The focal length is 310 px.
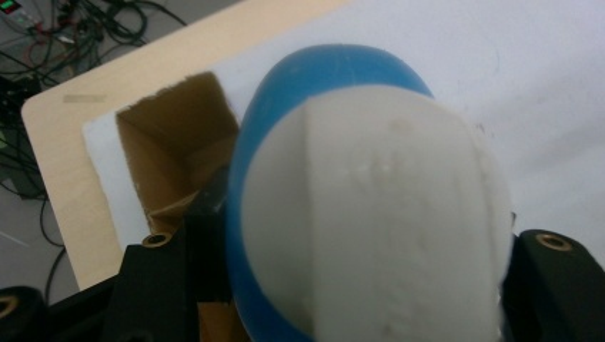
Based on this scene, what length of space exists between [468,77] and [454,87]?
0.089 ft

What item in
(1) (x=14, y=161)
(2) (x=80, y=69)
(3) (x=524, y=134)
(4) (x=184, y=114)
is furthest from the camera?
(2) (x=80, y=69)

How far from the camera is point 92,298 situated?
0.069m

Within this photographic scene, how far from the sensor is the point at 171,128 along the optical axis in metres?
0.347

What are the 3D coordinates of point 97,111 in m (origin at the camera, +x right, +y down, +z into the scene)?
(-0.317, -0.092, 0.475)

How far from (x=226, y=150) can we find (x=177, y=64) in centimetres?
17.1

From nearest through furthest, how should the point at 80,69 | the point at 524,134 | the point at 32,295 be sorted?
1. the point at 32,295
2. the point at 524,134
3. the point at 80,69

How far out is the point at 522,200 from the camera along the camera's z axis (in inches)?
16.23

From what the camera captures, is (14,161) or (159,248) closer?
(159,248)

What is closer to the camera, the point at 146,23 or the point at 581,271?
the point at 581,271

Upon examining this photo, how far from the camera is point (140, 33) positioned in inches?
49.78

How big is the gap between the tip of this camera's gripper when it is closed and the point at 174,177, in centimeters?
29.2

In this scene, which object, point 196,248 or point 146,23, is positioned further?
point 146,23

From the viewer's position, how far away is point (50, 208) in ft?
3.718

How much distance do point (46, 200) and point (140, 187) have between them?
1.194 meters

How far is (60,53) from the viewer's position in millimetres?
1247

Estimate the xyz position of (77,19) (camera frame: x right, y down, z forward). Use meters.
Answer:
(-0.936, -0.634, 1.278)

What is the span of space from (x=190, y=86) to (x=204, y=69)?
195 mm

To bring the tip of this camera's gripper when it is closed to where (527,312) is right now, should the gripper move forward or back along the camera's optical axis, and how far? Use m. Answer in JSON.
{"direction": "back", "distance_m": 0.046}

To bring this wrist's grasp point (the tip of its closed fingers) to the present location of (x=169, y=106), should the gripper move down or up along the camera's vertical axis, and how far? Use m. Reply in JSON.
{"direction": "up", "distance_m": 0.072}

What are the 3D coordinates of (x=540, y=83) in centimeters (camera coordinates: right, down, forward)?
(34.2, -12.7, 44.2)

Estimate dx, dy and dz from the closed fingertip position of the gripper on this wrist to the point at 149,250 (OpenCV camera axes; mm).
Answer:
(-45, 11, -42)

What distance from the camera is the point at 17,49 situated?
1253 mm

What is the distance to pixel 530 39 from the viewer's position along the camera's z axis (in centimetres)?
45.6

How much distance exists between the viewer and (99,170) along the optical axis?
1.465ft

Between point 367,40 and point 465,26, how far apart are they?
15.0 cm

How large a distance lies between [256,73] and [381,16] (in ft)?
0.689
